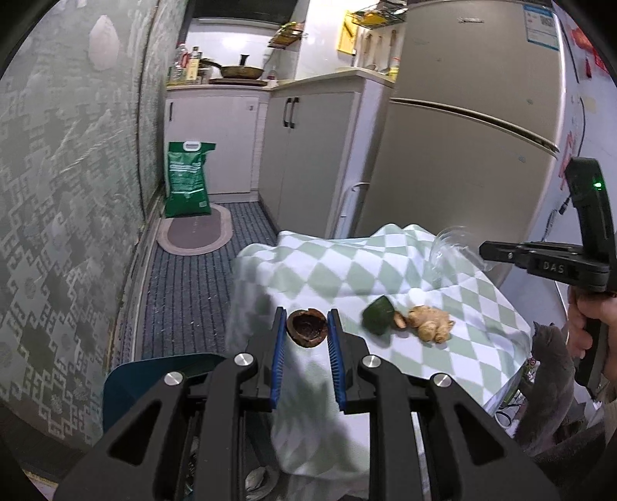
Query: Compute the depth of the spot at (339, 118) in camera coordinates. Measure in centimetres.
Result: around 55.2 cm
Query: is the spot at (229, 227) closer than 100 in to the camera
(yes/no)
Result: yes
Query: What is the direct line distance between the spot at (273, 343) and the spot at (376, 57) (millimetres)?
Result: around 1515 mm
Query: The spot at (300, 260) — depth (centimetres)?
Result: around 22.6 cm
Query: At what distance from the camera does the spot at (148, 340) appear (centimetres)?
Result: around 55.3 cm
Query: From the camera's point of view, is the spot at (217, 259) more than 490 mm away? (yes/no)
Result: yes
